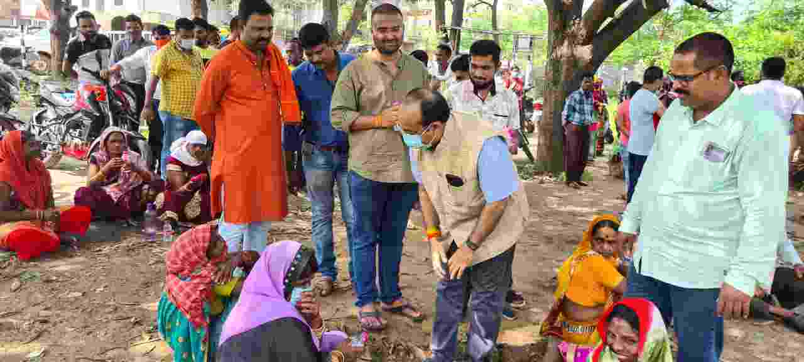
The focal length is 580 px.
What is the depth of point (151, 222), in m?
5.38
